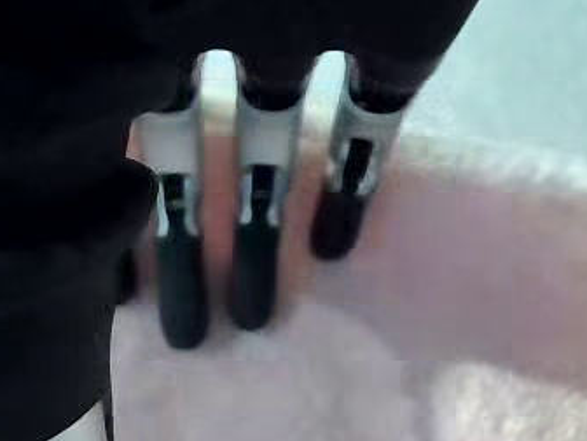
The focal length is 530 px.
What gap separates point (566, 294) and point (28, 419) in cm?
16.2

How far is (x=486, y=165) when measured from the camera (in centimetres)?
18.4

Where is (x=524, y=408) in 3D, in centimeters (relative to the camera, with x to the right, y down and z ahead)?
(7.1, 5.8, 15.7)

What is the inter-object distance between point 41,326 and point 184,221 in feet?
0.286

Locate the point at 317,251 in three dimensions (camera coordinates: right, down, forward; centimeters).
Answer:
(0.7, 1.0, 16.6)

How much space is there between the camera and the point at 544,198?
18.0 centimetres

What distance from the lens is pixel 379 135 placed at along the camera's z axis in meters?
0.132

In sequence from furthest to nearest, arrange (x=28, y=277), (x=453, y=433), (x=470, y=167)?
1. (x=470, y=167)
2. (x=453, y=433)
3. (x=28, y=277)

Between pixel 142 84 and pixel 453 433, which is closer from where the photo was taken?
pixel 142 84

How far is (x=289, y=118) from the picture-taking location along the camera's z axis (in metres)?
0.131

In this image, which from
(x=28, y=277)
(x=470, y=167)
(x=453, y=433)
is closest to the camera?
(x=28, y=277)

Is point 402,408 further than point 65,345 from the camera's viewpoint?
Yes

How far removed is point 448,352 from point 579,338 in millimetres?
42

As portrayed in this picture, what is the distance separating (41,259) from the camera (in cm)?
5.4

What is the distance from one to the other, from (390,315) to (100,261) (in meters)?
0.119

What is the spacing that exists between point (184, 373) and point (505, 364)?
3.92 inches

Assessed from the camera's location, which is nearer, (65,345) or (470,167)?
(65,345)

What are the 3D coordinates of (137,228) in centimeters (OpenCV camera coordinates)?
(-1.9, 0.1, 6.4)

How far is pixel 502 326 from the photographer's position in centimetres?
16.5

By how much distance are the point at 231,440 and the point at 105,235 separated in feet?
0.359

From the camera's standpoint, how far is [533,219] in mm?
177

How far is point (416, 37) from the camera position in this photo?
0.077 m

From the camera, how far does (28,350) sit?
58 millimetres
